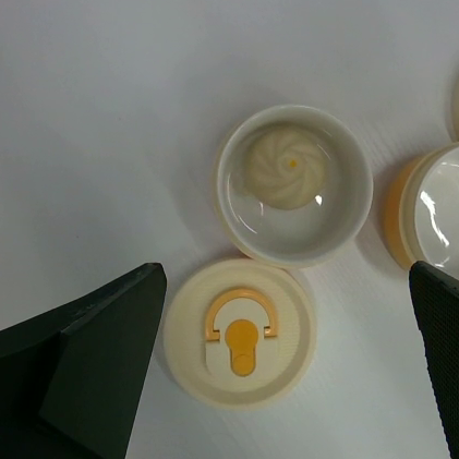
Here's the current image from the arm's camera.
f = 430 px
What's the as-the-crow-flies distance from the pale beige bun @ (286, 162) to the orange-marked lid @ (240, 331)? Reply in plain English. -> 13.0 cm
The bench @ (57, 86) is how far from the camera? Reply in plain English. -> Around 31.4 cm.
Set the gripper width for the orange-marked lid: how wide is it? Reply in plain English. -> Around 11.3 cm across.
